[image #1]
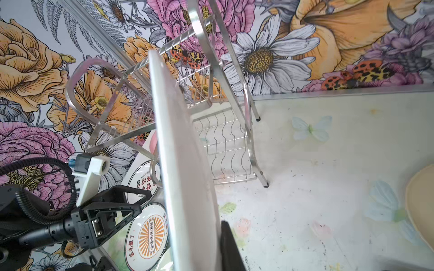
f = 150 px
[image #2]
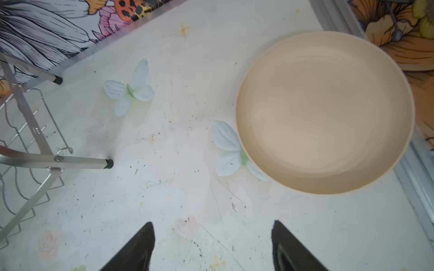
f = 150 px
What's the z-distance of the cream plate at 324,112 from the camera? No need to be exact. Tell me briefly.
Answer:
I'd say 8 inches.
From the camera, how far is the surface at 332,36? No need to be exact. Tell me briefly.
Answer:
Depth: 8 inches.
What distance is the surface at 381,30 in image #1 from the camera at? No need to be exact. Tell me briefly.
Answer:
Roughly 13 inches from the viewpoint.
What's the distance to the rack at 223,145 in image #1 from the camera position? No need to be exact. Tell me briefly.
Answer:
Maybe 22 inches.
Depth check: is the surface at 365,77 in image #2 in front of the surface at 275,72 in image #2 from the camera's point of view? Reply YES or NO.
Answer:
YES.
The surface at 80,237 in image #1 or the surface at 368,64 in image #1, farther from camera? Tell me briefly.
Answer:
It's the surface at 368,64 in image #1.
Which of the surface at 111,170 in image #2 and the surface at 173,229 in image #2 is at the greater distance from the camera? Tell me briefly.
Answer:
The surface at 111,170 in image #2 is further away.
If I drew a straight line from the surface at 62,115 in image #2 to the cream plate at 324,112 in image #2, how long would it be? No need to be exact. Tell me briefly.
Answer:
Estimated: 19 inches.
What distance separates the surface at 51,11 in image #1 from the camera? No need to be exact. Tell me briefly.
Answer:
Depth: 22 inches.
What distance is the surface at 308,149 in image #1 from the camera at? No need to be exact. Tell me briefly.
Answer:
The camera is 17 inches from the surface at 308,149 in image #1.
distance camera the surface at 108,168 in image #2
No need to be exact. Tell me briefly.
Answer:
I'd say 11 inches.
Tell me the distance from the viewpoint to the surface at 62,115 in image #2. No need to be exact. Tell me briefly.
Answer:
Somewhere near 13 inches.
